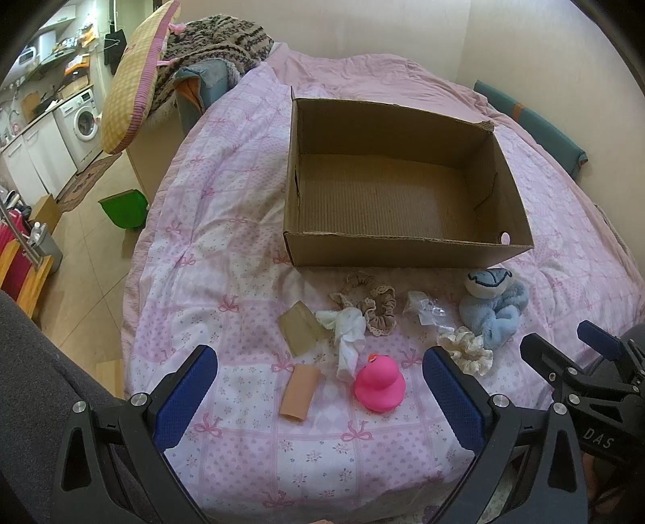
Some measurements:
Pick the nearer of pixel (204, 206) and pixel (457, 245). pixel (457, 245)
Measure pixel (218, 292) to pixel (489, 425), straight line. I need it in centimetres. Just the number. 24.2
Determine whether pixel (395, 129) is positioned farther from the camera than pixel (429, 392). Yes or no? yes
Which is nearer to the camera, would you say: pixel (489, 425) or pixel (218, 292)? pixel (489, 425)
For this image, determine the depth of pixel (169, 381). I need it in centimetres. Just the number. 7.6
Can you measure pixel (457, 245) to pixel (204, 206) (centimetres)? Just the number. 30.7
